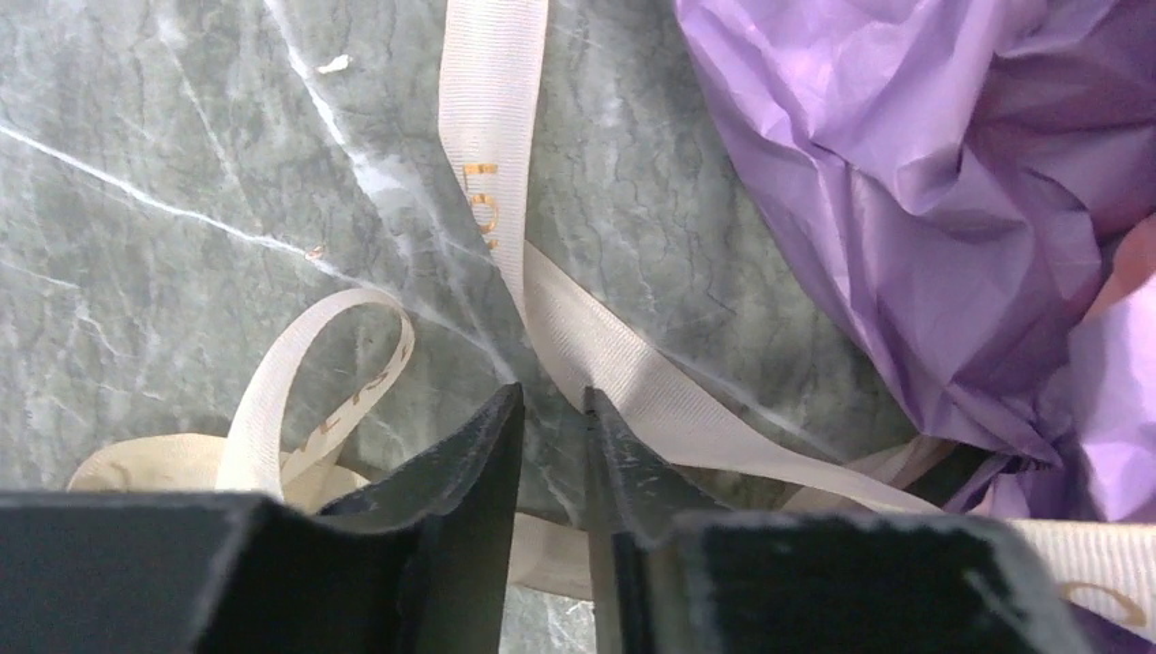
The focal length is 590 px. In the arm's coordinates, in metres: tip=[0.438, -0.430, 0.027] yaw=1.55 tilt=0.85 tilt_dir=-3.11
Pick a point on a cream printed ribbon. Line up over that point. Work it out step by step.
Cream printed ribbon: at (494, 109)
Where the gripper would land: (554, 395)
Error right in the picture: about -0.016 m
Error up in the picture: about 0.073 m
Picture right, in the arm's axes = (cos(yaw), sin(yaw)) = (cos(1.55), sin(1.55)) = (0.021, 1.000)
Picture up, in the arm's axes = (-sin(yaw), cos(yaw)) = (-1.000, 0.021)
Move = error right * picture right + error up * picture up = -0.016 * (0.021, 1.000) + 0.073 * (-1.000, 0.021) = (-0.073, -0.014) m
Goal = tip + move = (0.438, -0.430) + (-0.073, -0.014) = (0.365, -0.444) m
Distance to move = sqrt((-0.073)^2 + (-0.014)^2) = 0.074 m
Lined up to begin with (within 0.02 m)? 0.074 >= 0.02, so no
